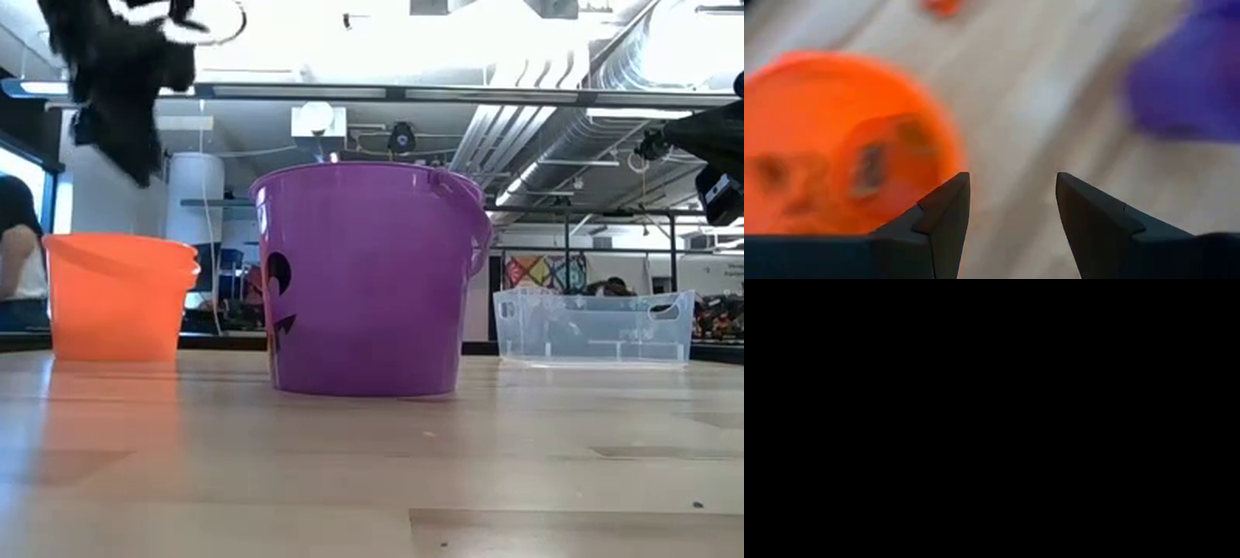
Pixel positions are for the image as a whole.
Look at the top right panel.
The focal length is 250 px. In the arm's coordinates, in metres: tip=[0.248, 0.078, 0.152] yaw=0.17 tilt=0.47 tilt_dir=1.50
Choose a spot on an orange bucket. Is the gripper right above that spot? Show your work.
Orange bucket: pixel (830, 132)
Where the gripper would land: (984, 175)
Offset right in the picture ≈ -0.141 m
Offset up in the picture ≈ 0.039 m
Picture right, in the arm's axes = (cos(yaw), sin(yaw)) = (cos(0.17), sin(0.17)) = (0.986, 0.169)
Picture up, in the arm's axes = (-sin(yaw), cos(yaw)) = (-0.169, 0.986)
Move = offset right * picture right + offset up * picture up = -0.141 * (0.986, 0.169) + 0.039 * (-0.169, 0.986) = (-0.146, 0.015) m
Goal = tip + move = (0.248, 0.078) + (-0.146, 0.015) = (0.102, 0.093) m
Distance to move = sqrt((-0.146)^2 + 0.015^2) = 0.147 m
Lined up (within 0.02 m)? 0.147 >= 0.02, so no
